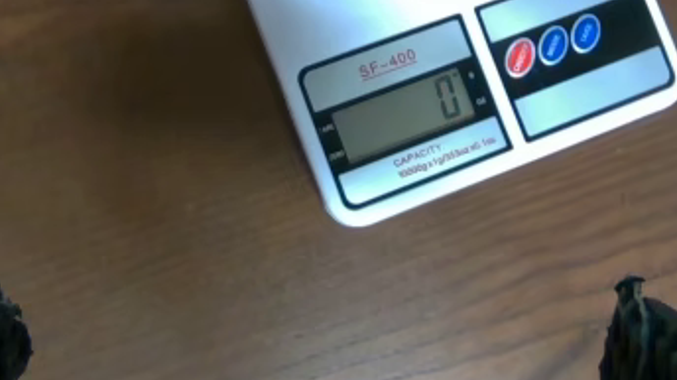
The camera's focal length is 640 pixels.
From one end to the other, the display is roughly 2 in.
